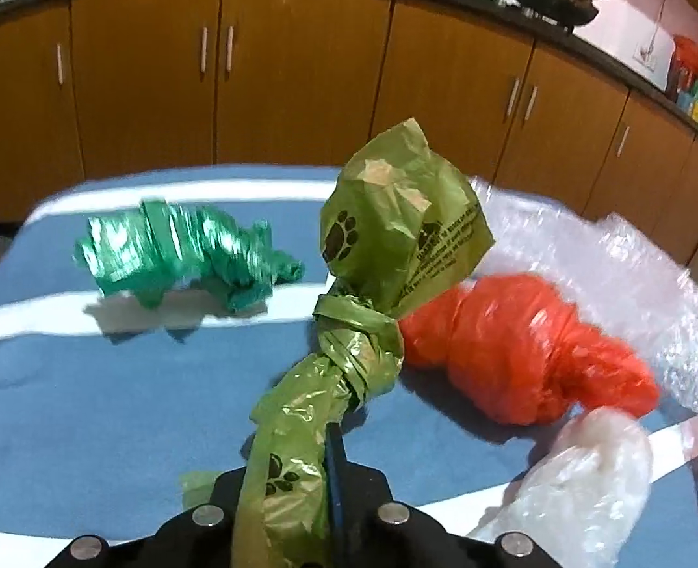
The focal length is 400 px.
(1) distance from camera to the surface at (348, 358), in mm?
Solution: About 121 mm
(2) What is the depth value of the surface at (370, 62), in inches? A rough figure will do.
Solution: About 33 in
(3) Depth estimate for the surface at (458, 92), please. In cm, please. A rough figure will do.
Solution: About 91 cm
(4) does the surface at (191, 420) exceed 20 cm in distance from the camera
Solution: No
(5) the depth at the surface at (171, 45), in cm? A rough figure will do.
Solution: About 74 cm
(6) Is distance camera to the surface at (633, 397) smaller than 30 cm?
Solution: Yes
